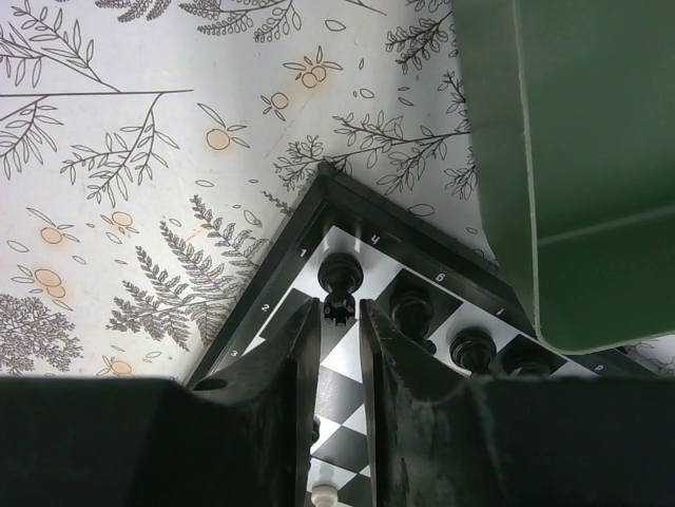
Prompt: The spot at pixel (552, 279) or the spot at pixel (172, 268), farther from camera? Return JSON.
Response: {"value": "spot at pixel (172, 268)"}

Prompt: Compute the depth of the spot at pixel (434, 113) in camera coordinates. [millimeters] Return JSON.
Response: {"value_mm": 147}

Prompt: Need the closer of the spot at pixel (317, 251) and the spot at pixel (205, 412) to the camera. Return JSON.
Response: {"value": "spot at pixel (205, 412)"}

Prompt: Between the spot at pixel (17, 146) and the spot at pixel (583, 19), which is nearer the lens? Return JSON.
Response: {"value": "spot at pixel (583, 19)"}

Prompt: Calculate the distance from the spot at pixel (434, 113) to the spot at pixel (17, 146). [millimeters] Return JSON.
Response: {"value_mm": 156}

